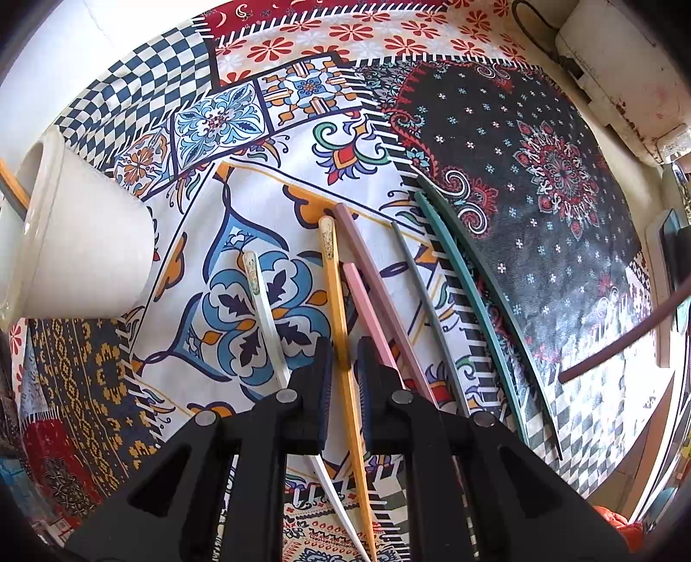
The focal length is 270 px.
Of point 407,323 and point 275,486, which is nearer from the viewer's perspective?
point 275,486

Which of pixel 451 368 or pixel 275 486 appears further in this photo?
pixel 451 368

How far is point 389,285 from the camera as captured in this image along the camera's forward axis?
0.13 metres

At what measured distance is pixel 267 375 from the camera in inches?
4.93

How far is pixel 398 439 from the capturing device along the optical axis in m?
0.07

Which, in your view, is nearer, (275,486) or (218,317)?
(275,486)

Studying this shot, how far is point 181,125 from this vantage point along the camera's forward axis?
0.14 metres

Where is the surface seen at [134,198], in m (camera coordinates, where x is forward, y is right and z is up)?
(0.119, -0.130, 0.049)

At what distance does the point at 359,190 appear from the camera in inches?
5.48

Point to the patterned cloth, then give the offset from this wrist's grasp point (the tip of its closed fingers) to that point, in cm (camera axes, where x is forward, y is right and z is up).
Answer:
[539, 181], offset (1.4, 14.0, 10.4)

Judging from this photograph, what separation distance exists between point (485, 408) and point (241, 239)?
0.17m

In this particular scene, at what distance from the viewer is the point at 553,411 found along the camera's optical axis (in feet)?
0.41

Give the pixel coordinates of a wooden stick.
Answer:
[12, 185]

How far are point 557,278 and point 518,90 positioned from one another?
17.7 centimetres

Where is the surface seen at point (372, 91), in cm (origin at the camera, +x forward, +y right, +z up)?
(14.8, 1.8, 12.7)

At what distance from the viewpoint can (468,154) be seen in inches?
5.73

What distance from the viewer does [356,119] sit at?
14.6cm

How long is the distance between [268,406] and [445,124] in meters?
0.18

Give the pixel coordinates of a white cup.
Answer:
(85, 242)

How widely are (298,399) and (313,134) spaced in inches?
5.55
